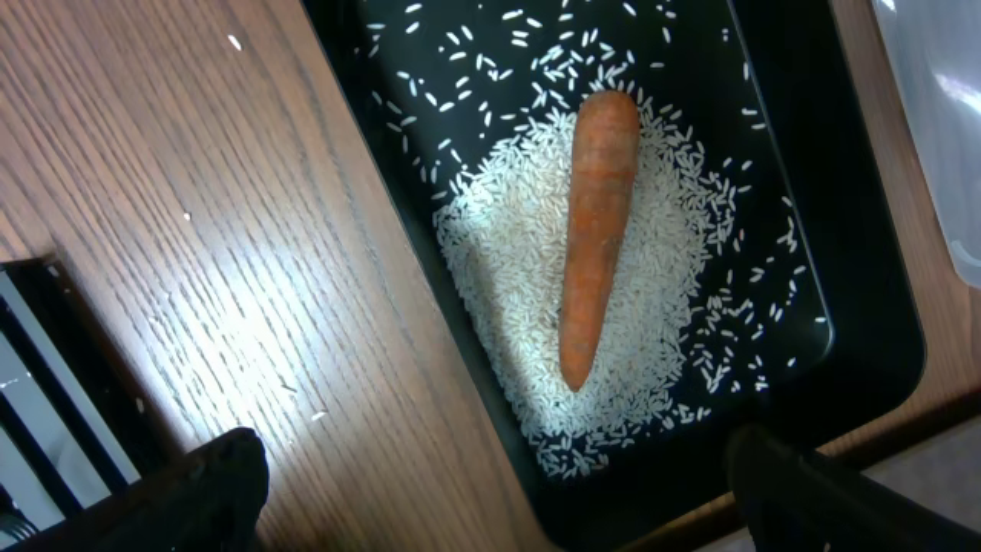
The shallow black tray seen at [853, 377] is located 0.230 metres from the end effector's fingertips.
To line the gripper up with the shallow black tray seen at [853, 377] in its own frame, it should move 0.176 metres right and 0.079 metres down.
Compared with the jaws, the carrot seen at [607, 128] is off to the right.
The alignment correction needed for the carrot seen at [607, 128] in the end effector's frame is 0.046 metres right and 0.038 metres up.
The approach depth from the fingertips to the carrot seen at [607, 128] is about 0.136 metres.
